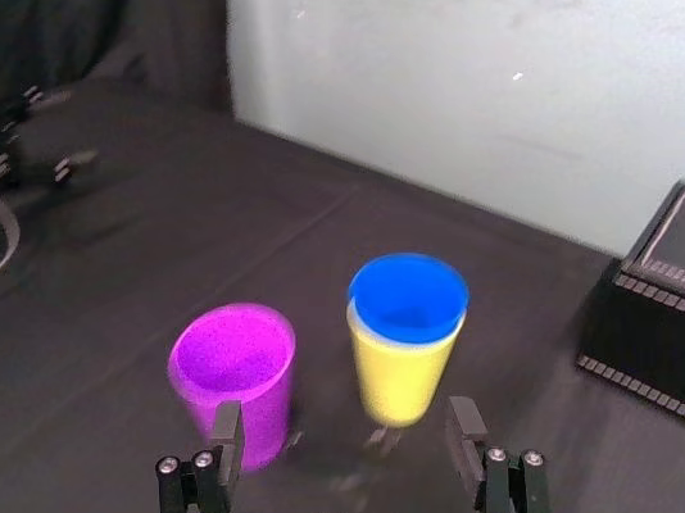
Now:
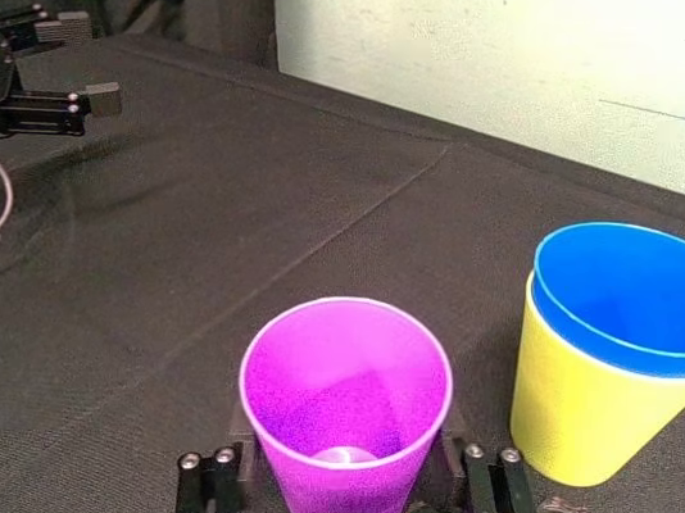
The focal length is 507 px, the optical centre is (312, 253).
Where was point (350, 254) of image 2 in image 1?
[273, 273]
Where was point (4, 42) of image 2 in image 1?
[11, 122]
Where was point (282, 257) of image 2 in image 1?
[222, 276]
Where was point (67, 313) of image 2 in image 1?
[60, 323]
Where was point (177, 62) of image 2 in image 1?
[142, 106]
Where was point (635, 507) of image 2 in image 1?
[436, 434]
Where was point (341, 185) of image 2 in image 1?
[271, 218]
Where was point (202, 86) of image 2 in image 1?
[163, 130]
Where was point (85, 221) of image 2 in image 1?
[69, 251]
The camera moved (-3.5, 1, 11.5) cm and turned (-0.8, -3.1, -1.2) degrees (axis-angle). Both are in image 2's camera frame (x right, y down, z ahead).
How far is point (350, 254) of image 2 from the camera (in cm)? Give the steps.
Same point in image 1: (273, 273)
Lens distortion: small
With the camera's turn undone = (273, 273) rotated by (0.8, 3.1, 1.2) degrees = (300, 265)
Disparity in x = 300 - 350 = -50 px
Pixels from centre = 300 - 312 = -12 px
Depth = (focal length * move right - pixels from centre * move ahead) / disparity = (507 * (-3.5) - (-12) * 11.5) / (-50) = (-1774.5 - (-138)) / (-50) = -1636.5 / (-50) = 32.7 cm
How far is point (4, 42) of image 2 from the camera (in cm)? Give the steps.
Same point in image 1: (11, 122)
Lens distortion: small
With the camera's turn undone = (11, 122) rotated by (0.8, 3.1, 1.2) degrees = (49, 113)
Disparity in y = 113 - 42 = 71 px
Pixels from centre = 113 - 253 = -140 px
Depth = (focal length * move down - pixels from centre * move ahead) / disparity = (507 * 1 - (-140) * 11.5) / 71 = (507 - (-1610)) / 71 = 2117 / 71 = 29.8 cm
